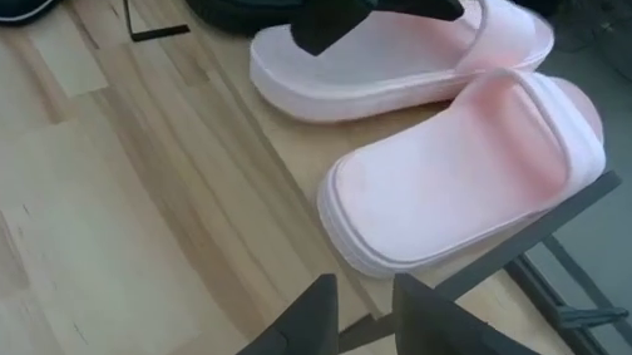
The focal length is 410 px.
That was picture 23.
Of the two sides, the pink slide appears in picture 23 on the right.
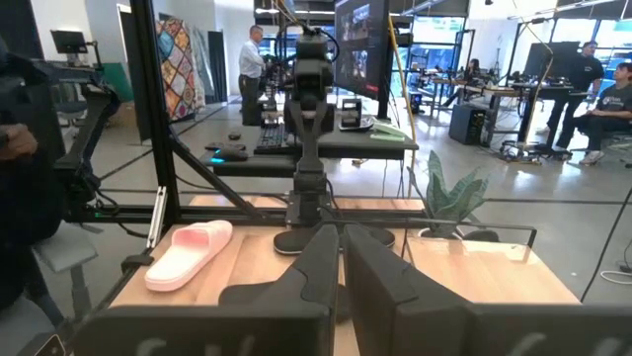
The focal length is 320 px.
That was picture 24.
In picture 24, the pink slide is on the left.
